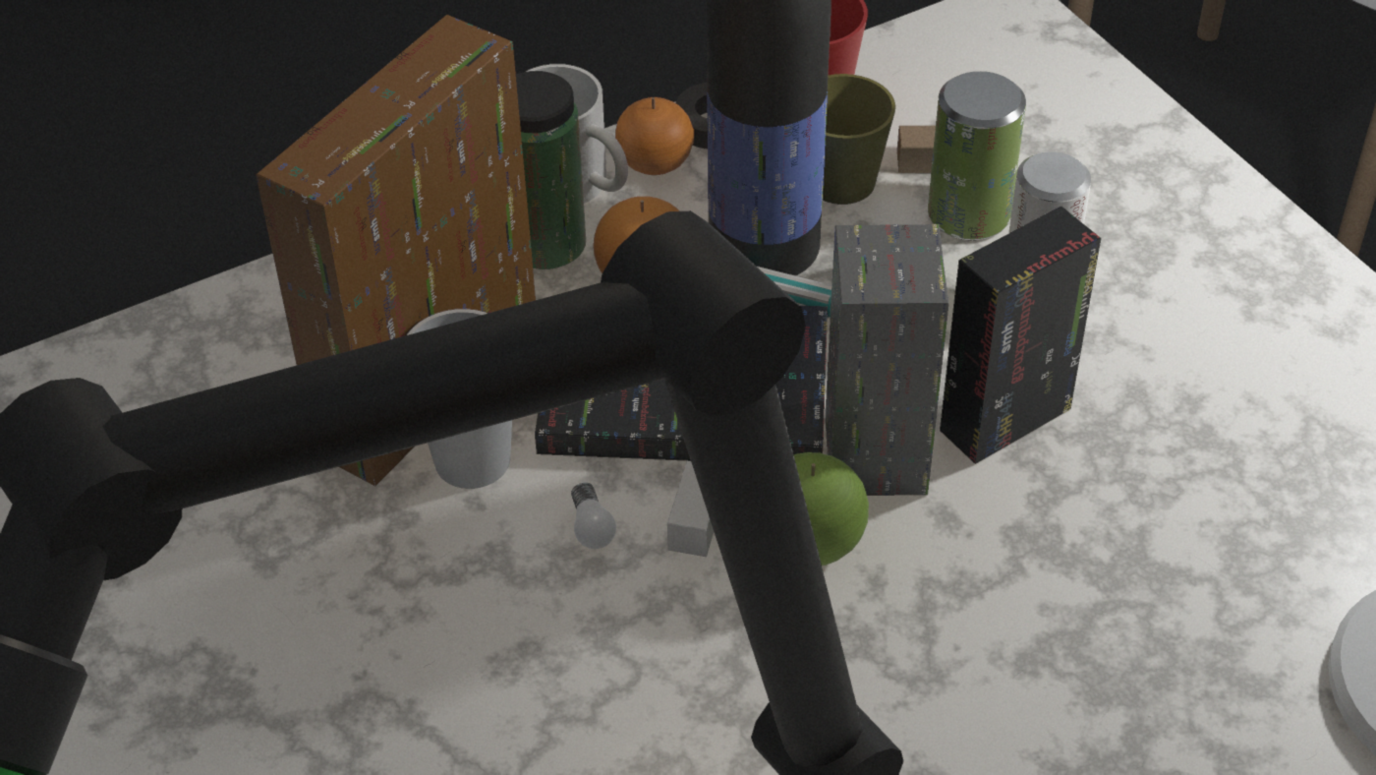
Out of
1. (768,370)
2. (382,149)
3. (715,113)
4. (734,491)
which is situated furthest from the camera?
(715,113)

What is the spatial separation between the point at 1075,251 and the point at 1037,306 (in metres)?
0.045

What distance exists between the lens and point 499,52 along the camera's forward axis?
1.406 m

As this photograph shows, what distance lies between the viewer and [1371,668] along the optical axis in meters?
1.361

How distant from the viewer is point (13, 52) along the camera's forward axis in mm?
2867

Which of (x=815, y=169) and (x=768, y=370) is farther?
(x=815, y=169)

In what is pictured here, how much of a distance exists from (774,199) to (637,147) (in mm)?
161

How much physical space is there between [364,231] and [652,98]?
395 millimetres

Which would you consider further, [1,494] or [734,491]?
[1,494]

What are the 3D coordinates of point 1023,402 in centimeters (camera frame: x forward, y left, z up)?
(149.2, -23.6, -1.1)

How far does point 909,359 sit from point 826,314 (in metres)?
0.202

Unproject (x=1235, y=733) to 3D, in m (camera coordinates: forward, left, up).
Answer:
(1.350, -0.349, -0.220)

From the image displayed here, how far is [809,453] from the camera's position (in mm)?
1429

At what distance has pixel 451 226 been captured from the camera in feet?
4.735

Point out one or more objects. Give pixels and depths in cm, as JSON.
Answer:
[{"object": "jar", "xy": [551, 168], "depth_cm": 156.8}, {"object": "can", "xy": [976, 154], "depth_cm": 159.6}]

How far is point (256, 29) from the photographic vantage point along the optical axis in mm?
2895

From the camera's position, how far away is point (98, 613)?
4.676 feet

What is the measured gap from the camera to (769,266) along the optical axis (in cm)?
162.3
